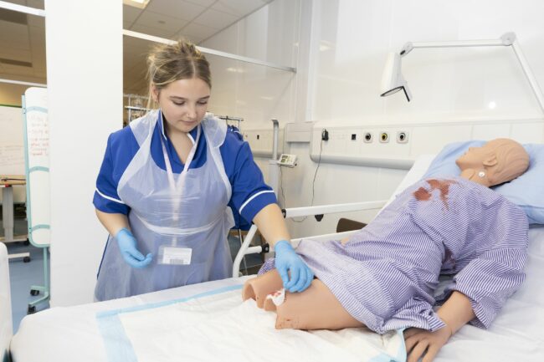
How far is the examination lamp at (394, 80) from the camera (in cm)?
151.5
